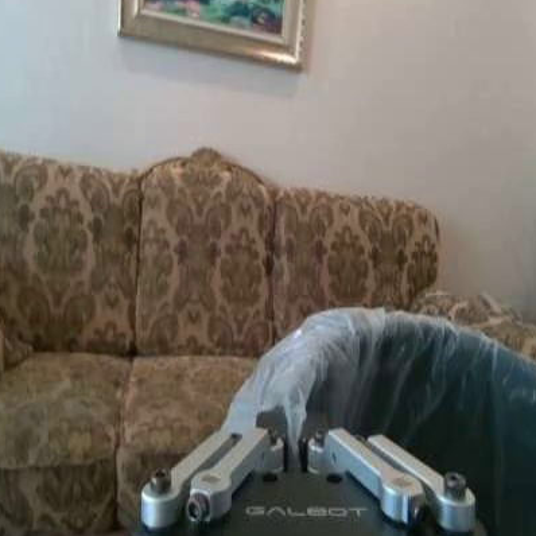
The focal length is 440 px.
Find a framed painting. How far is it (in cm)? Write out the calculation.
Pixel: (235, 3)
Edge pixels: (120, 4), (304, 10)
Apparent size = √((304 - 120)² + (10 - 4)²) = 184 px
Real size ≈ 80.8 cm
Depth = focal length · real size / apparent size = 440 · 80.8 / 184 = 193.2 cm
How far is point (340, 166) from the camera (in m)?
2.154
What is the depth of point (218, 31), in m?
1.956
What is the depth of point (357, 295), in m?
1.830
